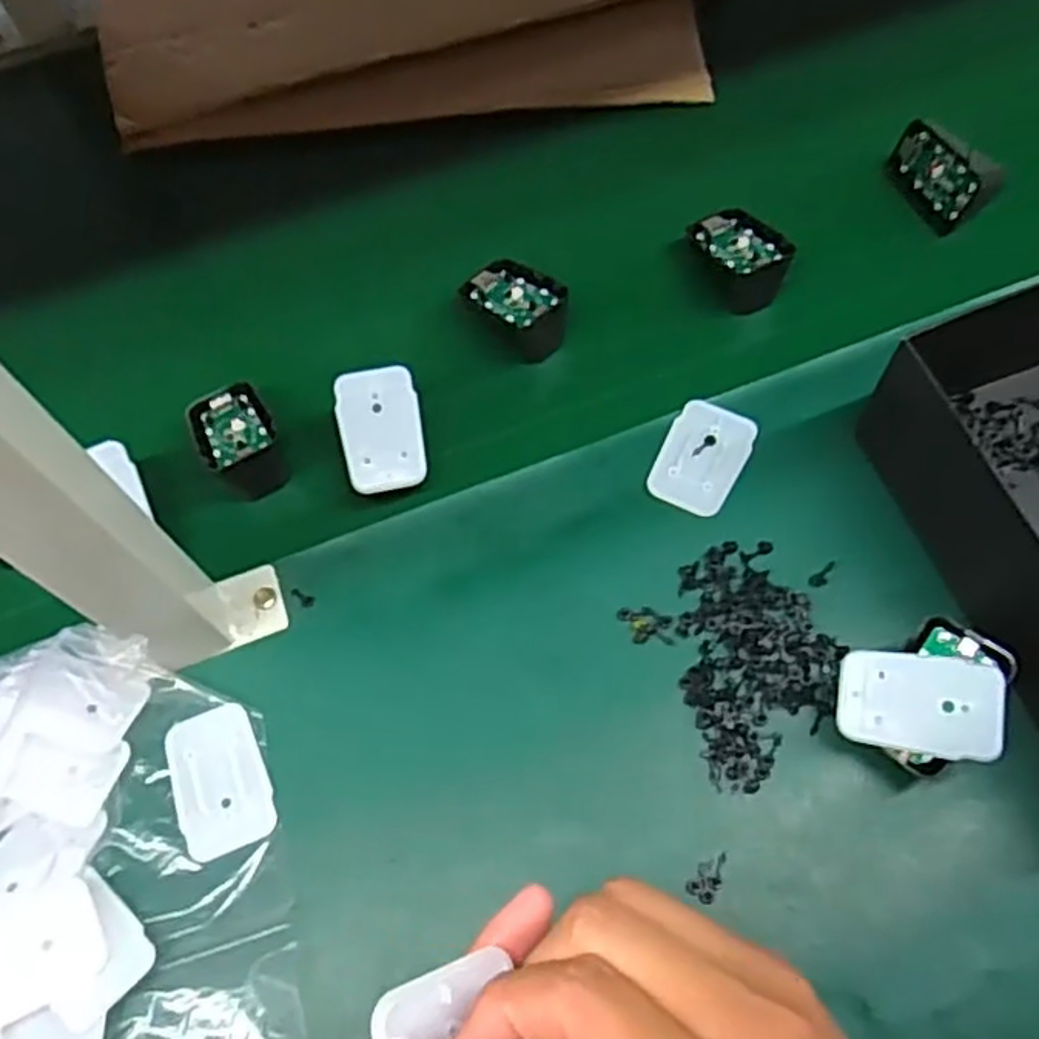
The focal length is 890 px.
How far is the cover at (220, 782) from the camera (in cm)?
43.4
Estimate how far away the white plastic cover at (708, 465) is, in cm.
49.8
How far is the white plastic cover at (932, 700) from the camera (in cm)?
40.5
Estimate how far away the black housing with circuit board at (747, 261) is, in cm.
56.1
